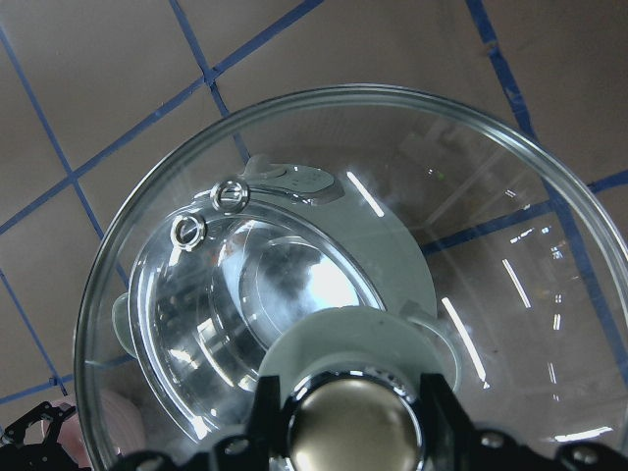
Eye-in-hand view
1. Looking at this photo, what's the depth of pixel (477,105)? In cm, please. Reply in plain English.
Roughly 35.9 centimeters.
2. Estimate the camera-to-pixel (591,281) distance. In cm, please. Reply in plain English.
Depth: 36.0 centimeters.
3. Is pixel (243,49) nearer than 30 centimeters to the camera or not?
nope
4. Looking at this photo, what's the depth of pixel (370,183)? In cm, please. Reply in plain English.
Estimated at 41.2 centimeters.
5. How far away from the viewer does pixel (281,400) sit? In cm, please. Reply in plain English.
Maybe 14.6 centimeters.
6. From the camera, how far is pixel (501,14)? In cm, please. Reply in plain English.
I'd estimate 33.6 centimeters.
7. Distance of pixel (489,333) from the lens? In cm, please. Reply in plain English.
Its depth is about 40.4 centimeters.
